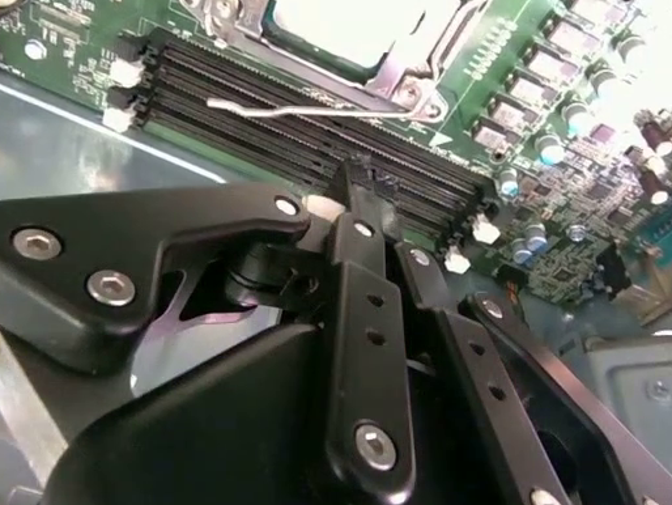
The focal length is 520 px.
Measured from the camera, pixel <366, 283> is 96 millimeters away.
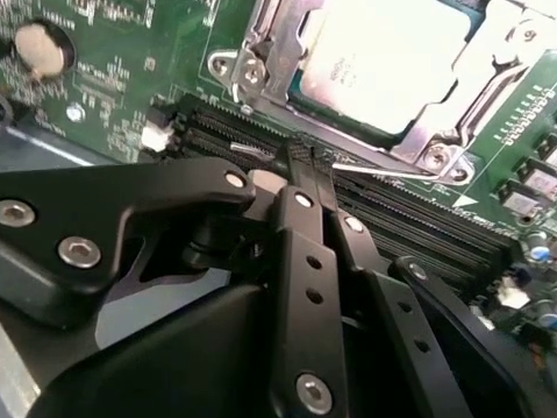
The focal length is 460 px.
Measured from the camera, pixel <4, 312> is 67 millimeters away.
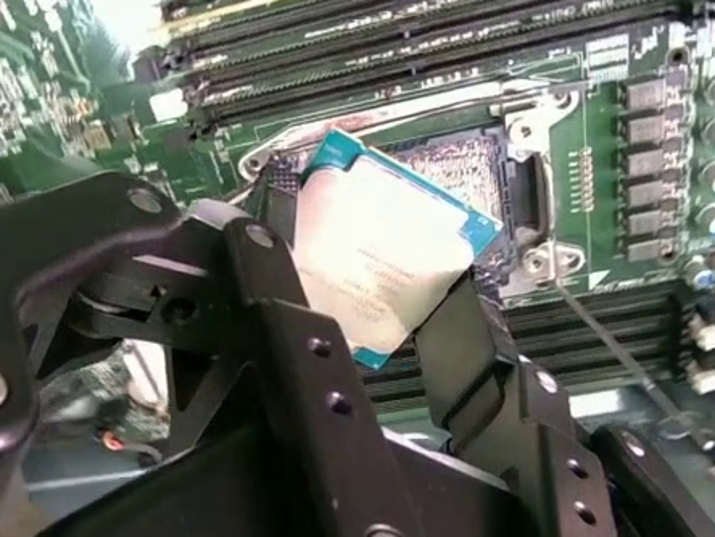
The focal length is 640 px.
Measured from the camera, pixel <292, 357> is 79 millimeters away.
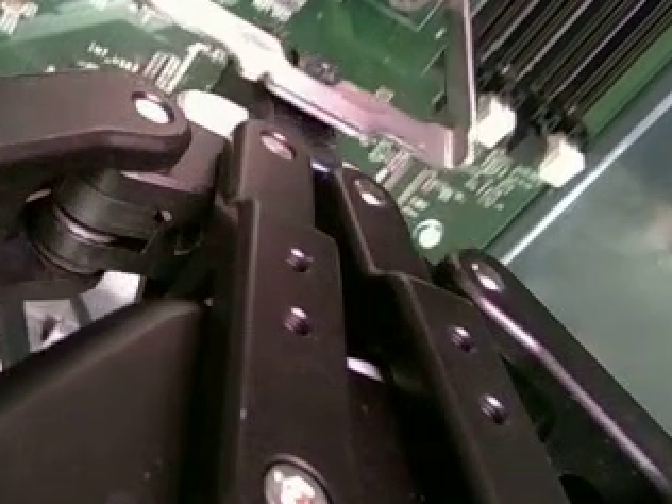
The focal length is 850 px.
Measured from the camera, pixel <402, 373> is 95 millimeters away.
